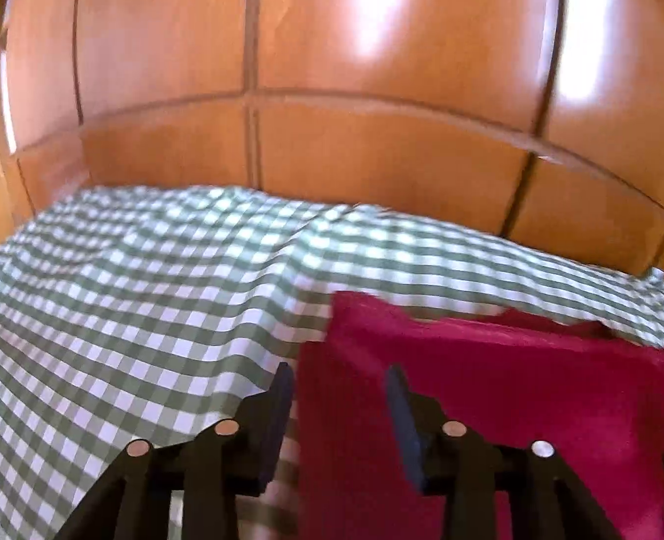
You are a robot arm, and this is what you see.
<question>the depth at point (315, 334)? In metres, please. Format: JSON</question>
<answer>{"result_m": 0.230}</answer>
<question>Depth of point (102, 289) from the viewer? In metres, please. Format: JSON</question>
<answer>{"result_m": 0.260}</answer>
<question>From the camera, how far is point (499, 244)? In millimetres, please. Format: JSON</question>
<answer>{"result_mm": 351}</answer>
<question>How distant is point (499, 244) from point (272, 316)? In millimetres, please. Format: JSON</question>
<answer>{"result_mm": 299}</answer>
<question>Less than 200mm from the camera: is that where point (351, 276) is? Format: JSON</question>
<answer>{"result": false}</answer>
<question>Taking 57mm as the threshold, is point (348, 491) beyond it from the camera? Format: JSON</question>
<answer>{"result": true}</answer>
